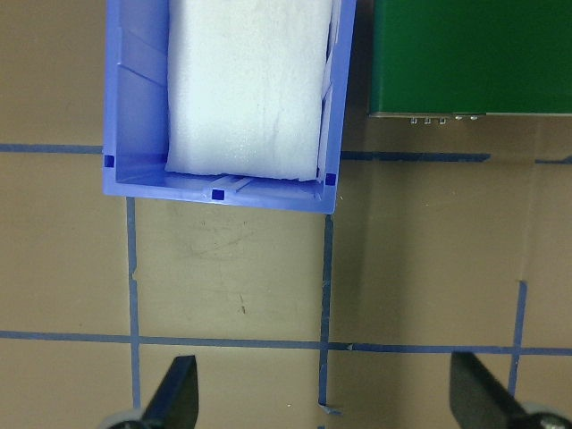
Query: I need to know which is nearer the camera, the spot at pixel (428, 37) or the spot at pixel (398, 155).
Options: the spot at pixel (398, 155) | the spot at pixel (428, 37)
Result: the spot at pixel (428, 37)
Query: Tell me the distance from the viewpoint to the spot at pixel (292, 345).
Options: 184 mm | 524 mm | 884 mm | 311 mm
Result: 524 mm
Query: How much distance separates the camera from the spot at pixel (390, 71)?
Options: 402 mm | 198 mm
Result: 402 mm
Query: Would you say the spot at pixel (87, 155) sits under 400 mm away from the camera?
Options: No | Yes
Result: No
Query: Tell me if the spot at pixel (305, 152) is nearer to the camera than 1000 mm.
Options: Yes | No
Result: Yes
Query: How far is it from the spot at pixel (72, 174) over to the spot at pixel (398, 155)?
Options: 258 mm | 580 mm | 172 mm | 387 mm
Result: 387 mm
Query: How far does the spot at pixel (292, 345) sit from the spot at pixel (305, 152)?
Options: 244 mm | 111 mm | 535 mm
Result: 244 mm
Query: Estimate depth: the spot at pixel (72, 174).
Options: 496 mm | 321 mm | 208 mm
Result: 496 mm
